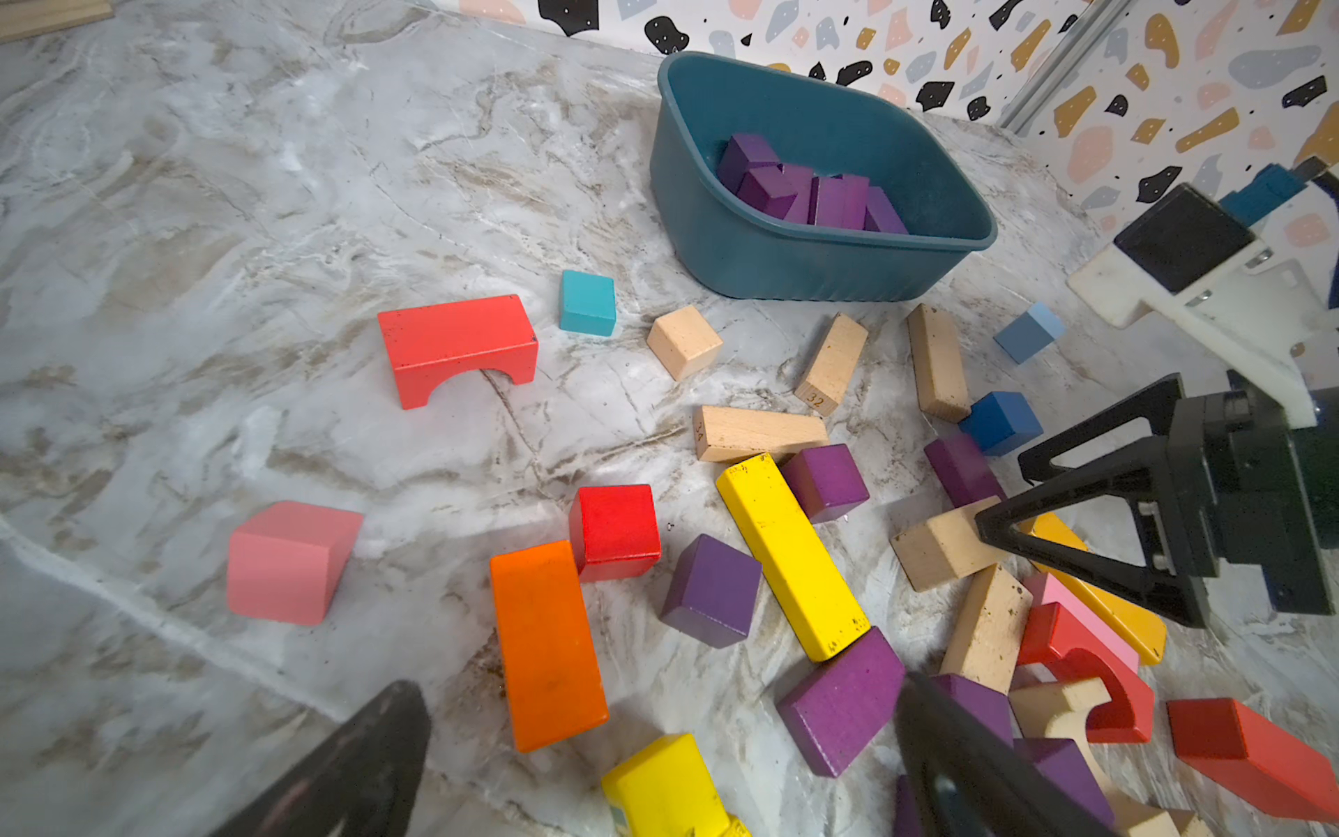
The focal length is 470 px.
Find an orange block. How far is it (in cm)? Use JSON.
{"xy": [555, 687], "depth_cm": 14.7}
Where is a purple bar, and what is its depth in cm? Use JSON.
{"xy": [839, 707], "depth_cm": 18.9}
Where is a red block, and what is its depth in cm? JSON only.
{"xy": [453, 338], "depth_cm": 19.3}
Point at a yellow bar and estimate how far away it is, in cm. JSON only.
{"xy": [806, 582], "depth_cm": 21.0}
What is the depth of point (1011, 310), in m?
0.419
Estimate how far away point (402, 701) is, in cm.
8.5
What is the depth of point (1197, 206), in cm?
17.1
